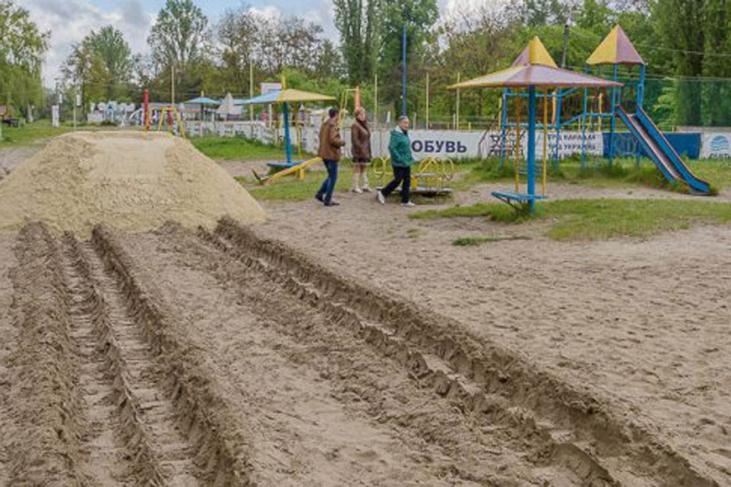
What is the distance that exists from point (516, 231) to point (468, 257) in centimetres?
230

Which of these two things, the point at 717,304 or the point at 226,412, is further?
the point at 717,304

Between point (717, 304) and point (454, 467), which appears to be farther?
point (717, 304)

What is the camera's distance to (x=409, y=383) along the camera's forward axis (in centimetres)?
579

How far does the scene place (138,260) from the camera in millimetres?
10164

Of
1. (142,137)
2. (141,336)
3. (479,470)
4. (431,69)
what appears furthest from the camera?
(431,69)

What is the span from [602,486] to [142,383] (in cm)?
319

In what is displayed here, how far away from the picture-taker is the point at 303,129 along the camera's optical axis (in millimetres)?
32250

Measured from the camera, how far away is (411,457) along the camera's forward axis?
462cm

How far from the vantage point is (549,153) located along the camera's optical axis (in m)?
27.9

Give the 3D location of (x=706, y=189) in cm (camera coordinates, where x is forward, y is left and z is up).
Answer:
(1802, -732, 117)

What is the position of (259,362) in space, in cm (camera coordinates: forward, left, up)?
(635, 80, -90)

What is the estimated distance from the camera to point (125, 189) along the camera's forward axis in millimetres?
13805

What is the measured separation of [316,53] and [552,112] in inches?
1809

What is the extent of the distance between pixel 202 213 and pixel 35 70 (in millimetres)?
42493

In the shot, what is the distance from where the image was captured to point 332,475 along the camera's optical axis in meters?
4.36

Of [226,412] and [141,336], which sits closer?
[226,412]

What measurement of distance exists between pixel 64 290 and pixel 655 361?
19.3 feet

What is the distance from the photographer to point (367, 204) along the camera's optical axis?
16.0m

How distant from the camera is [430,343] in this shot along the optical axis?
6.49 m

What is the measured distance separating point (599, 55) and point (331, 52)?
48343 millimetres

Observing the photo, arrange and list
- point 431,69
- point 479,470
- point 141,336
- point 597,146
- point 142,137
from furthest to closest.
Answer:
1. point 431,69
2. point 597,146
3. point 142,137
4. point 141,336
5. point 479,470

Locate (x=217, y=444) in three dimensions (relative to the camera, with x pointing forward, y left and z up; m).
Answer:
(4.56, 0.81, -1.09)
